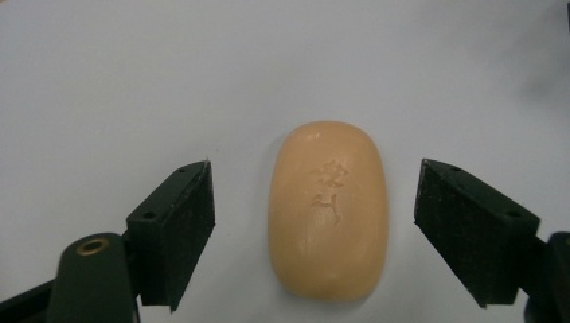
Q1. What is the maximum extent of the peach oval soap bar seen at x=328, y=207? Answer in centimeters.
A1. 8.7

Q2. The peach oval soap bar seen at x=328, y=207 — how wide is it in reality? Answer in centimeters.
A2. 5.6

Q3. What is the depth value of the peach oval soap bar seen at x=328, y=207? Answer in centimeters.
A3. 13.2

